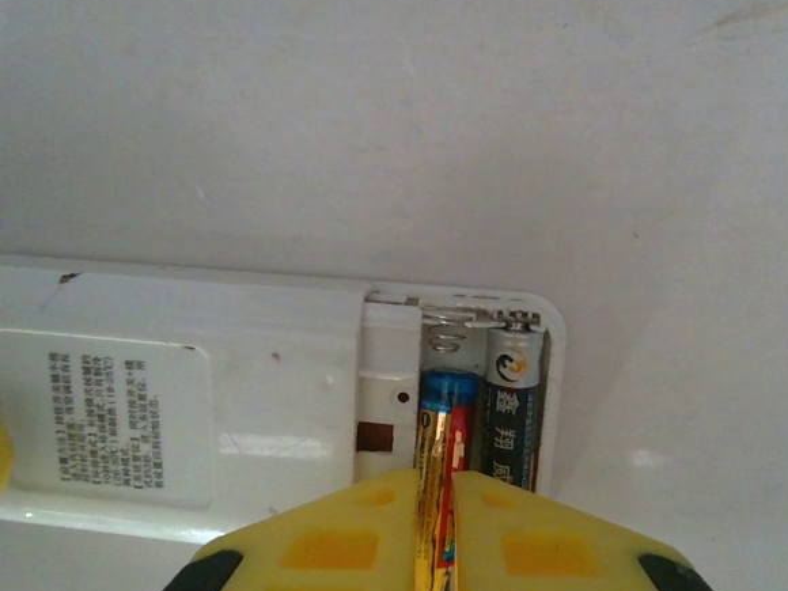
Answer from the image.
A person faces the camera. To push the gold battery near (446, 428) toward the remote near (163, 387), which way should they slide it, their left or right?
right
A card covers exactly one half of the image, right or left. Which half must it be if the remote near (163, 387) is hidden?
left
